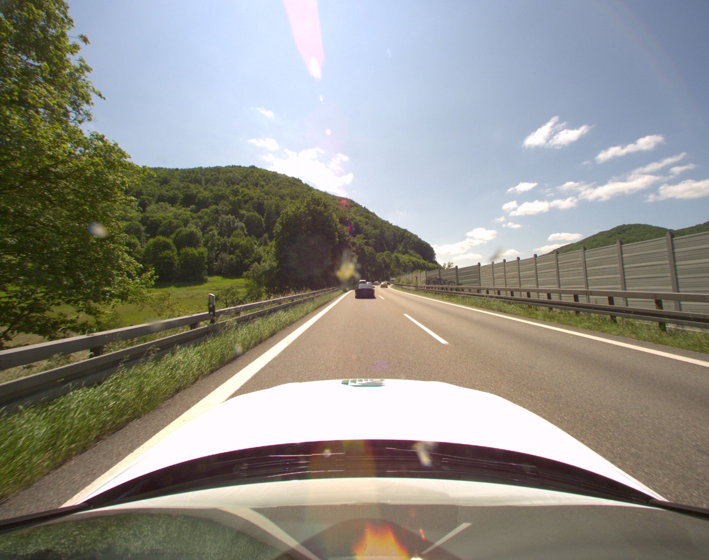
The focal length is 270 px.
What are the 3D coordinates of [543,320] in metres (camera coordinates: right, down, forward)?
(6.88, 1.55, 9.92)

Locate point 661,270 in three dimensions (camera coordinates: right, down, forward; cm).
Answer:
(1237, -35, 1087)

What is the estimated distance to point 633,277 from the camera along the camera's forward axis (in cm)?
1200

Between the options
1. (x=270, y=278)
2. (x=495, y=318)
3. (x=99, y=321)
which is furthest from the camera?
(x=270, y=278)

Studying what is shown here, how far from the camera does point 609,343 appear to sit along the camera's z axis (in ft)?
20.2

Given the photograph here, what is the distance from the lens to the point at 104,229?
6675mm

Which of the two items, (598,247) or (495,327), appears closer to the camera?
(495,327)

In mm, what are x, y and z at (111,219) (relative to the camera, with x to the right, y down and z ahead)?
(-6311, -1481, 6761)

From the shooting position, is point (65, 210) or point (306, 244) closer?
point (65, 210)

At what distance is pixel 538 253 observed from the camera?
60.9 feet

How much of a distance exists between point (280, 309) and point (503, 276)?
20086 mm

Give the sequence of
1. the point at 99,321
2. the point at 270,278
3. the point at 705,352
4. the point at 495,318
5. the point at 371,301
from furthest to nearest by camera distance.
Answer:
the point at 270,278 → the point at 371,301 → the point at 495,318 → the point at 99,321 → the point at 705,352

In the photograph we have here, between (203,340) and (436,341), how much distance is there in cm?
520

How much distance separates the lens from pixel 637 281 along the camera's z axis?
38.8ft

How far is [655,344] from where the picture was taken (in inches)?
238

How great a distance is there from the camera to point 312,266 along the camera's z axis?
153 feet

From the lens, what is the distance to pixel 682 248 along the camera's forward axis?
1013 centimetres

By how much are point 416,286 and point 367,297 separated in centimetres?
1636

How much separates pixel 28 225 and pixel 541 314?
1444 centimetres

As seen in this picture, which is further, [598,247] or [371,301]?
[371,301]

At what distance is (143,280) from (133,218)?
2.69 metres

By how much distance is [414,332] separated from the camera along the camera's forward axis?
312 inches

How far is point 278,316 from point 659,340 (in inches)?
398
